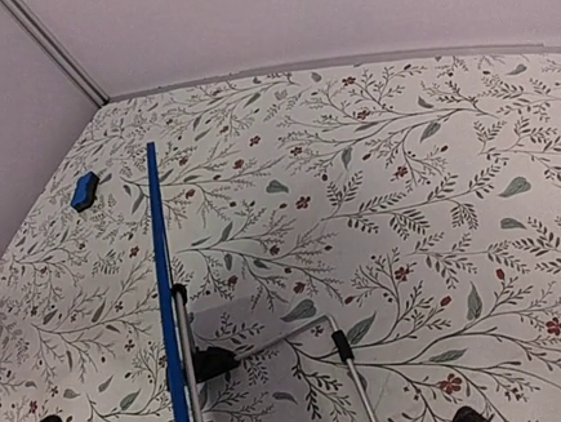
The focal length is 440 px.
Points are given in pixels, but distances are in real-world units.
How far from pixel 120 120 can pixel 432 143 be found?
611 millimetres

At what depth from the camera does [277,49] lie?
65.0cm

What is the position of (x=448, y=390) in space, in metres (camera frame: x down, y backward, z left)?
(0.131, -0.291, -0.125)

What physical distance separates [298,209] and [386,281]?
0.439 feet

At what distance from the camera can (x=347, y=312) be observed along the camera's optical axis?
0.368 m

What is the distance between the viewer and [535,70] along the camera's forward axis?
42.3cm

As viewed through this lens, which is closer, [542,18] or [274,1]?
[542,18]

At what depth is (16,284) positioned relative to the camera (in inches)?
25.54

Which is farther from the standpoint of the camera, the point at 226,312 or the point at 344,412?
the point at 226,312

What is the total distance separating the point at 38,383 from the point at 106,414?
0.151 m

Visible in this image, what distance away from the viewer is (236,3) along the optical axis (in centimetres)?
59.9

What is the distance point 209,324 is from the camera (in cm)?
42.6

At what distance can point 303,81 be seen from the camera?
23.58 inches

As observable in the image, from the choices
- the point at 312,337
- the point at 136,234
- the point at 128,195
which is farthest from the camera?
the point at 128,195

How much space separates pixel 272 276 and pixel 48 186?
609 mm

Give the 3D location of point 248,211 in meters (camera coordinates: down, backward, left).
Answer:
(0.000, -0.497, 0.036)

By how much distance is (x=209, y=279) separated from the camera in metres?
0.461

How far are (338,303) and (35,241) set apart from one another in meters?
0.586

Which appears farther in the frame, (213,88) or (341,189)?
(213,88)

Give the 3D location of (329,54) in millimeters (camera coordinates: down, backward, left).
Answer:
(-227, -615, -73)

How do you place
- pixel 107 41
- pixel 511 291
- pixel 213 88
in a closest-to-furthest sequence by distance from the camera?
pixel 511 291
pixel 213 88
pixel 107 41

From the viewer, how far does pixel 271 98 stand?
24.00 inches

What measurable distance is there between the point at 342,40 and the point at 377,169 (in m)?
0.244
